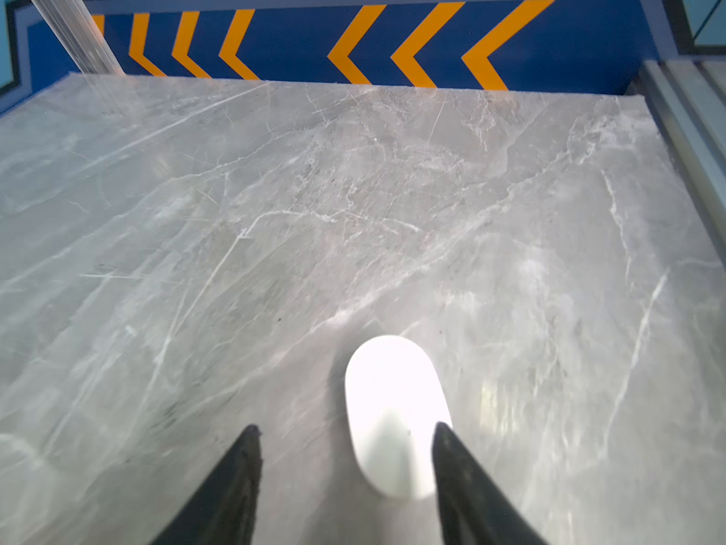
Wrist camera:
[INFO] depth reading for the white charging case at pixel (393,401) (inches): 5.0
[INFO] depth at the worktop at pixel (346,212) (inches): 8.8
[INFO] camera depth of pixel (97,237) (inches): 8.9
[INFO] closer to viewer pixel (373,207) vs pixel (469,282): pixel (469,282)
[INFO] camera-to-pixel (193,372) distance (inches): 6.4
[INFO] greater camera distance (pixel (275,382), pixel (68,211)): pixel (68,211)
[INFO] camera range to pixel (394,331) (inches): 6.8
